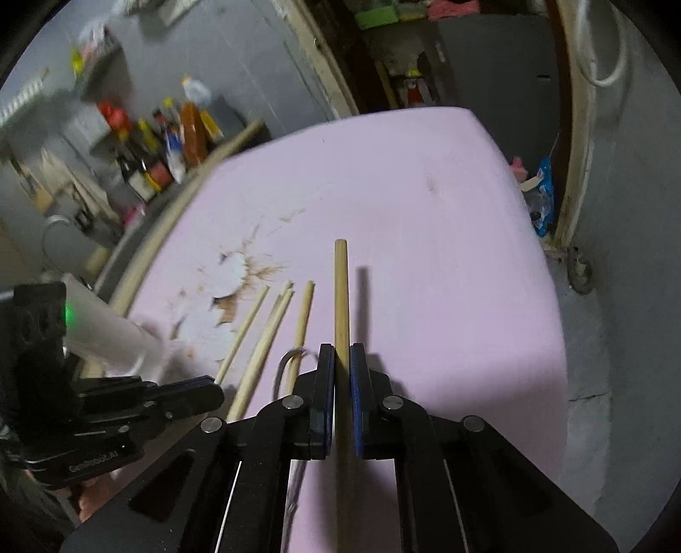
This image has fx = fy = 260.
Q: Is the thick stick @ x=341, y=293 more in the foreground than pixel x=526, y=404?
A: no
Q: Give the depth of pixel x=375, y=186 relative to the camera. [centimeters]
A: about 21.4 cm
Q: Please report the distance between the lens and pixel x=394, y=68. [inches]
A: about 49.7 in
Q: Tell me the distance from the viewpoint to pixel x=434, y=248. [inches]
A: about 6.1 in
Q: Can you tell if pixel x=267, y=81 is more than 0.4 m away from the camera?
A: yes
